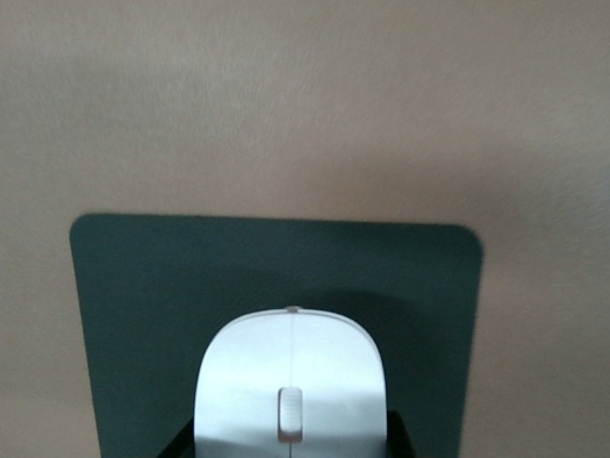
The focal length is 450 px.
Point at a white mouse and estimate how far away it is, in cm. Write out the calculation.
Position in the image: (293, 402)
Edge pixels: (194, 430), (386, 430)
Size in pixels = 386 - 194 = 192 px
True size: about 5.4 cm
Distance = focal length * true size / size in pixels = 450 * 5.4 / 192 = 12.7 cm
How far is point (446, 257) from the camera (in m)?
0.170
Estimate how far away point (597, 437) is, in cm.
18.3
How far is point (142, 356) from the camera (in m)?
0.192
